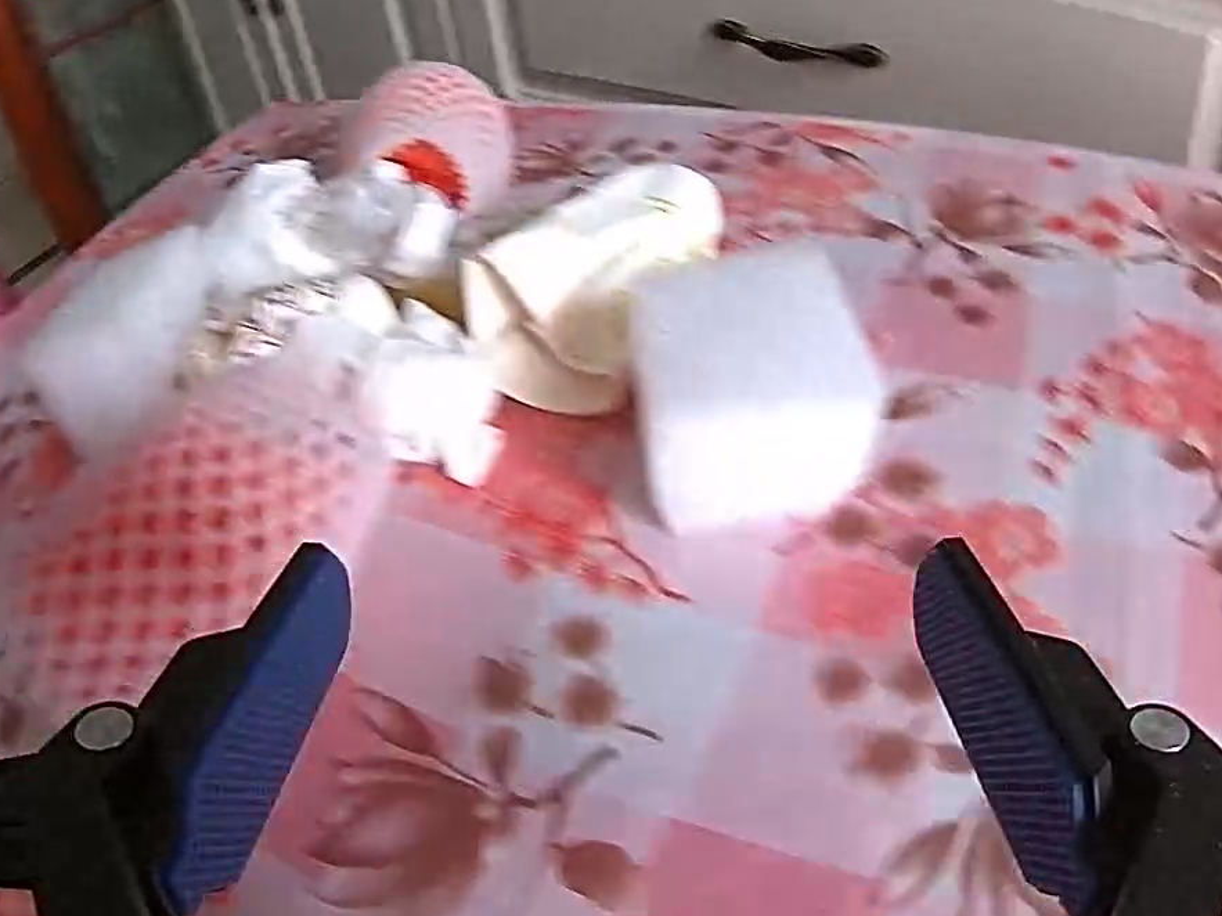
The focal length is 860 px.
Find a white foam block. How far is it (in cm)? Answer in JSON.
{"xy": [760, 388], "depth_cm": 21.3}
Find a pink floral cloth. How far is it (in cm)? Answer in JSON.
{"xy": [637, 900], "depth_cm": 16.0}
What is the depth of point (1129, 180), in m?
0.357
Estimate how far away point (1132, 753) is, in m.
0.068
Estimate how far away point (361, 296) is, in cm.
27.3
